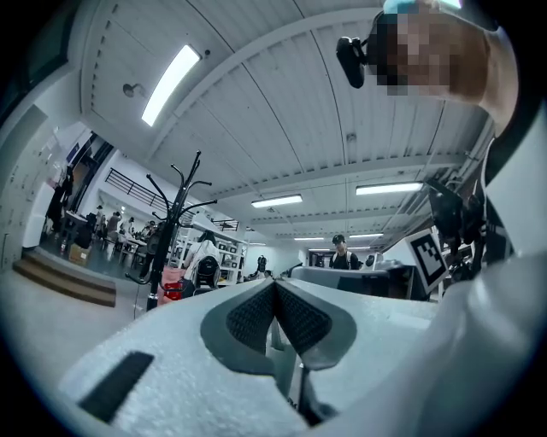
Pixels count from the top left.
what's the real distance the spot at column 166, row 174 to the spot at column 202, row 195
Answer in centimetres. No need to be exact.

Approx. 112 centimetres.

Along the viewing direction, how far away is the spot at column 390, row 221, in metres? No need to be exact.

Approx. 3.24 metres.

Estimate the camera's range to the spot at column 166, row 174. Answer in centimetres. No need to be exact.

Approx. 242 centimetres.

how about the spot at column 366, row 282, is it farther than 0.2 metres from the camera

No.

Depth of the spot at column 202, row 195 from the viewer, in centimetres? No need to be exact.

Approx. 332 centimetres.

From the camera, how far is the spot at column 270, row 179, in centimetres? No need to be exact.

Approx. 259 centimetres.

